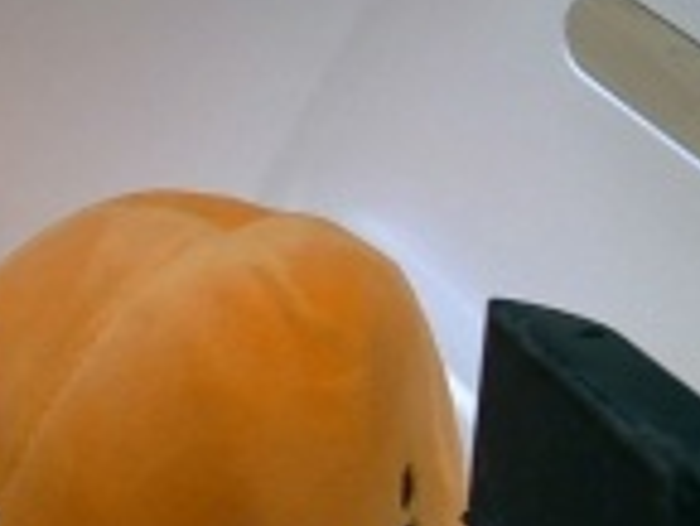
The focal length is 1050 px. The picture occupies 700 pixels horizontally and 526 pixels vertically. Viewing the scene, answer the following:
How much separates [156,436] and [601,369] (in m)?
0.04

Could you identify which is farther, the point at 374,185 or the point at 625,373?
the point at 374,185

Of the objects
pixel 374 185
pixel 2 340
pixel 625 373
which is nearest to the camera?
pixel 625 373

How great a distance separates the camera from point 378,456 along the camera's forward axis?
0.14m

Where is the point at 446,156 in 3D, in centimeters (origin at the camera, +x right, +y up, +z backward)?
(2.6, 3.0, -31.1)

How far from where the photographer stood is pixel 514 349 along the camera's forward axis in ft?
0.33

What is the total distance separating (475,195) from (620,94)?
165mm

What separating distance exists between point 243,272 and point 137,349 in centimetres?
3.1

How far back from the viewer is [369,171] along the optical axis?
1.054 feet

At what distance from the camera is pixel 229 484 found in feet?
0.40

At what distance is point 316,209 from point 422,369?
7.42 inches

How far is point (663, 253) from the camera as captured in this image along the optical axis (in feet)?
0.93

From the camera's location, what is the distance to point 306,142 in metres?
0.32

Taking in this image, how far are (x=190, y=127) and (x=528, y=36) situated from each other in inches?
3.56

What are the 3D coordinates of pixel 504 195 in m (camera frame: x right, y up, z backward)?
(0.041, 0.018, -0.306)

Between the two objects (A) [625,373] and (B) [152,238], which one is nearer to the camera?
(A) [625,373]

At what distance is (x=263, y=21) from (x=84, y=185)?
2.44 inches

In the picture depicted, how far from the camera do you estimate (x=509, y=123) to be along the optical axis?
11.73 inches

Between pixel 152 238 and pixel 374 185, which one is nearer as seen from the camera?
pixel 152 238

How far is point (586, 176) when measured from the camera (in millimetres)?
291

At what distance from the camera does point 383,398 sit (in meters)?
0.14

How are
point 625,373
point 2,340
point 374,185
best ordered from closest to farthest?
point 625,373 → point 2,340 → point 374,185

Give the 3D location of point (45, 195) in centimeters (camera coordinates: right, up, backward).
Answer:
(-7.6, 1.7, -25.6)
